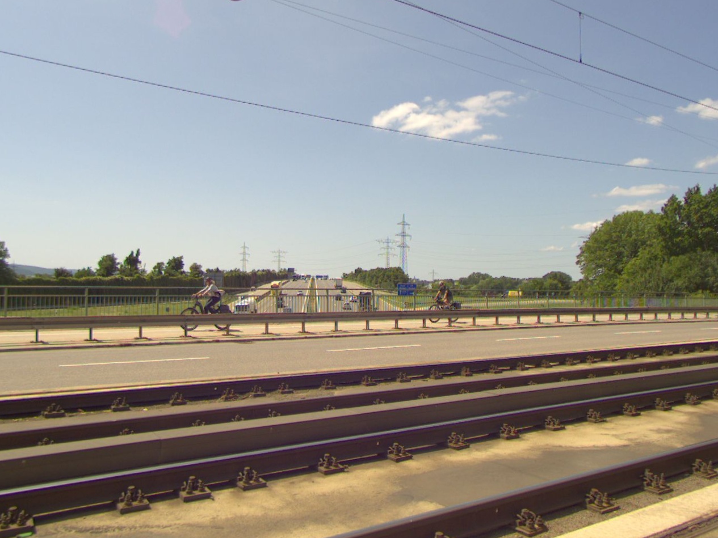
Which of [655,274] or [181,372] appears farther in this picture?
[655,274]

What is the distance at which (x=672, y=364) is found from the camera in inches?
366

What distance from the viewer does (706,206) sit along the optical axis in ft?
172

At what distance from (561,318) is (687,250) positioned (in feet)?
105

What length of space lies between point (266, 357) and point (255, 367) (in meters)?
1.20

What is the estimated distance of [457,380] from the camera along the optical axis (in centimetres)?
769

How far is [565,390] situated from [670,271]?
48791 millimetres

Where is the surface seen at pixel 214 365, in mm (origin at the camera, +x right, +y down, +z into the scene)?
(-2637, 1702, 9931)

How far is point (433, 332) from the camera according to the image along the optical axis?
1800 centimetres

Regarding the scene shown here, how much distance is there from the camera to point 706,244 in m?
53.3

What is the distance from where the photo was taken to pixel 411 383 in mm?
7179

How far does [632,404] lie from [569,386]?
75 centimetres

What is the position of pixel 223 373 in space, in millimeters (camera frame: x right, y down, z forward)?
(-2300, 1688, 9213)

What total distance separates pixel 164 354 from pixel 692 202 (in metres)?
53.7

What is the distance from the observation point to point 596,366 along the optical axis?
956 centimetres

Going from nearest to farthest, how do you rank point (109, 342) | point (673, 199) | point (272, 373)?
point (272, 373), point (109, 342), point (673, 199)

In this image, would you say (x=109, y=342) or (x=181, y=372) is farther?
(x=109, y=342)

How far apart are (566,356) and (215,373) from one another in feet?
22.9

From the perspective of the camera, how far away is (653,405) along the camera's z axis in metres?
7.23

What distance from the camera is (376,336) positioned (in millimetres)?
16618

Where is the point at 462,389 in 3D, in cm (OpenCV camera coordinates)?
(121, 138, 681)

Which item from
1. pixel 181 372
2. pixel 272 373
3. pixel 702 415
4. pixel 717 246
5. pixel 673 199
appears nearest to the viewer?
pixel 702 415

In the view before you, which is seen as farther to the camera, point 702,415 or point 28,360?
point 28,360
